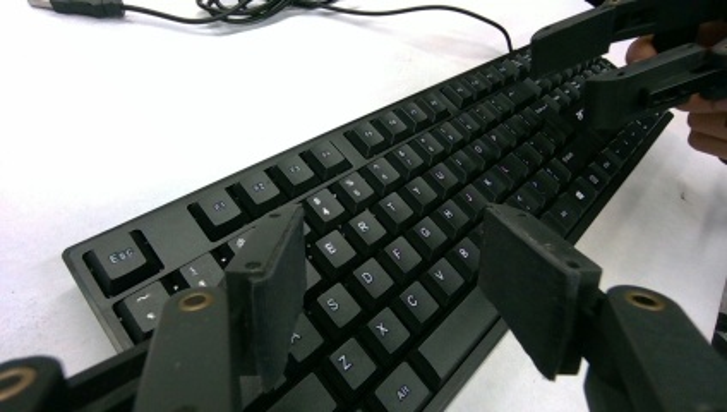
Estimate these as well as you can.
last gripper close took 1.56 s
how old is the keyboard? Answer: Can't tell the keyboard's age from a photo.
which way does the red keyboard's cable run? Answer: Keyboard is black, not red; cable runs along the top toward the left
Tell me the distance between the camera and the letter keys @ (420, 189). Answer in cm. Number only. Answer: 18.6
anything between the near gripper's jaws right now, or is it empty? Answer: Not gripping anything, jaws open over the keyboard
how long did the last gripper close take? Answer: The last gripper close took 1.56 s.
